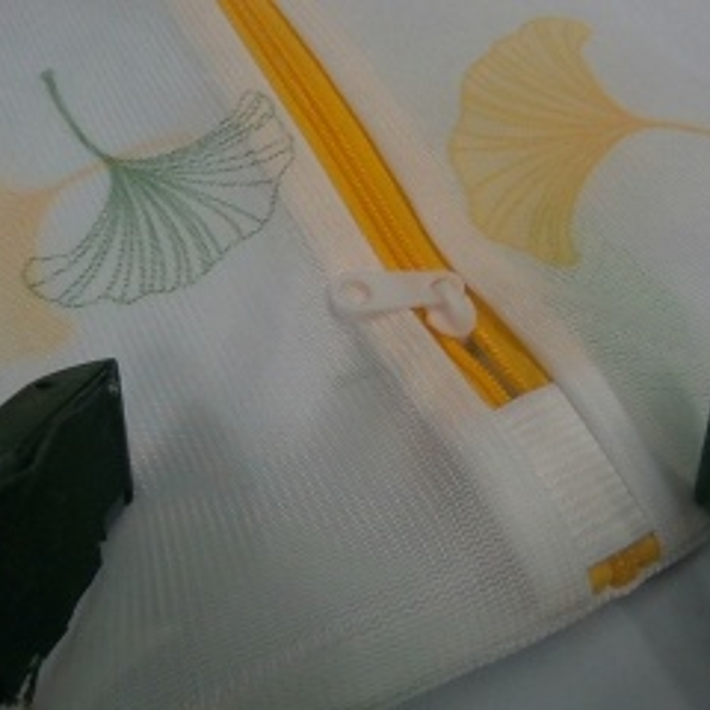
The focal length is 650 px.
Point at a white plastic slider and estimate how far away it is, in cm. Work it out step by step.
Pixel: (403, 297)
Edges: (333, 281), (475, 311)
Apparent size = √((475 − 333)² + (311 − 281)²) = 145 px
Real size ≈ 2.5 cm
Depth = focal length × real size ÷ apparent size = 650 × 2.5 ÷ 145 = 11.2 cm
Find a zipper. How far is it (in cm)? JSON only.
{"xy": [353, 164], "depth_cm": 12.2}
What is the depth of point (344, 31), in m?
0.136
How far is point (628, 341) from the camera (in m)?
0.108
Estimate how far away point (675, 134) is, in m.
0.127
